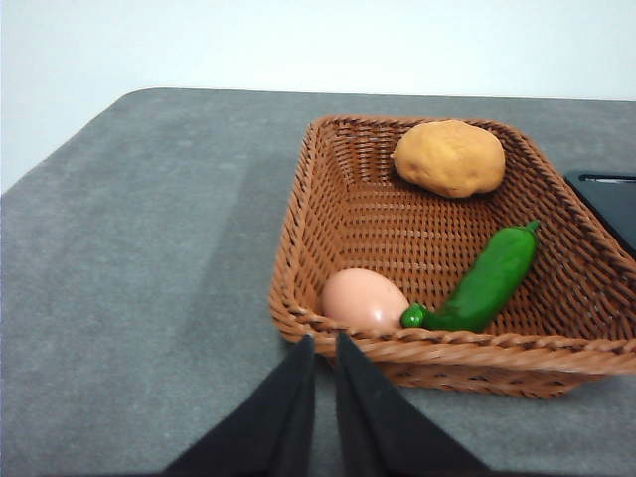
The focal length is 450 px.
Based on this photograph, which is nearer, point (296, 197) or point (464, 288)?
point (464, 288)

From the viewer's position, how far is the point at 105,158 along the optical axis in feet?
1.597

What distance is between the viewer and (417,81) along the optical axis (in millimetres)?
699

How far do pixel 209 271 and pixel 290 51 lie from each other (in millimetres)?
457

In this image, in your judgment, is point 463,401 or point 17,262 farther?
point 17,262

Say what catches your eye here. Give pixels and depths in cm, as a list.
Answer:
- pale egg (363, 299): 24.4 cm
- green pepper (487, 279): 27.3 cm
- orange-yellow fruit (449, 158): 37.1 cm

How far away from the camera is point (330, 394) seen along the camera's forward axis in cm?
24.8

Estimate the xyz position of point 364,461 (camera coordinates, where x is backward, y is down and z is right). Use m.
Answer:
(-0.082, 0.040, 0.007)

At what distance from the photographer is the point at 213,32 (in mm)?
656

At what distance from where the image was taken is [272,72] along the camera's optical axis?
2.259 ft

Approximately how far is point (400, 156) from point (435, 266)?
112 mm

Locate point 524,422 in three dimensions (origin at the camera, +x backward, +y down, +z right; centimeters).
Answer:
(-23.8, 9.6, 10.4)

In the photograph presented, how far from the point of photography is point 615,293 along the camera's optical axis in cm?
24.4

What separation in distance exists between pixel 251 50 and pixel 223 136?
19.9 centimetres

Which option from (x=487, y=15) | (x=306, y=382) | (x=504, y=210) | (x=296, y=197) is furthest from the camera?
(x=487, y=15)

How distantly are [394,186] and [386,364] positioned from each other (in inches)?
9.56

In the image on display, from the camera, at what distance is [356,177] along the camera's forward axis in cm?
43.6

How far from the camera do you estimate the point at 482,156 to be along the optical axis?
375 millimetres
